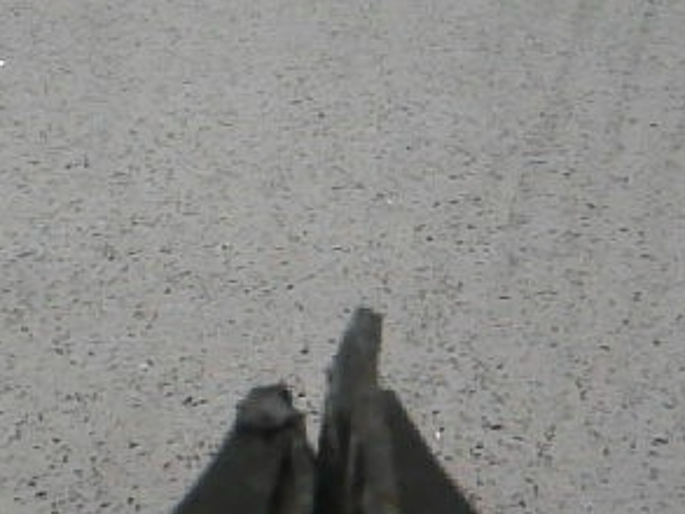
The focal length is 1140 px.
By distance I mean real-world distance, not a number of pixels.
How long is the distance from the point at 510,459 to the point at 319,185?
6.02 inches

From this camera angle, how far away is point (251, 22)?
559 mm

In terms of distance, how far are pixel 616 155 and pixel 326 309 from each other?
0.15 metres

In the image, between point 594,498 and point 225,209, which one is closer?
point 594,498

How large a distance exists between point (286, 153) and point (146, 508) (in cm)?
18.8

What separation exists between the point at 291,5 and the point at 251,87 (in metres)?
0.09

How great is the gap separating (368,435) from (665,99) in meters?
0.43

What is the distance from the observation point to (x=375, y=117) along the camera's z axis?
484 millimetres

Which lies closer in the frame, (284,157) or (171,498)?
(171,498)

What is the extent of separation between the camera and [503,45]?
0.54 meters

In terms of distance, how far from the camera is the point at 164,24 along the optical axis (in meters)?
0.56

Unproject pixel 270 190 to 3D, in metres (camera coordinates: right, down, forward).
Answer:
(-0.028, -0.026, 0.437)

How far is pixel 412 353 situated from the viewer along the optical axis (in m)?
0.36

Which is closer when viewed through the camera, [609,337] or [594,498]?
[594,498]

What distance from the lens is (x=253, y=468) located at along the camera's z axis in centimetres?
10.1

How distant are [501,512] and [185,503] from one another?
227mm

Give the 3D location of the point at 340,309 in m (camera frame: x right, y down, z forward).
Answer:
(-0.001, 0.017, 0.379)

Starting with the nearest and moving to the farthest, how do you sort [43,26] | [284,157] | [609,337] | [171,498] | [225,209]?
1. [171,498]
2. [609,337]
3. [225,209]
4. [284,157]
5. [43,26]

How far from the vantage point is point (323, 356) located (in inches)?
14.18

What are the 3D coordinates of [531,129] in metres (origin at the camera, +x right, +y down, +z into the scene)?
(0.079, -0.053, 0.479)

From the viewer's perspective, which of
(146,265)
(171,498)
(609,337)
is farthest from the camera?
(146,265)

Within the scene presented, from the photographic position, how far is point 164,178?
0.44 meters

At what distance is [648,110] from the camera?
0.49 meters
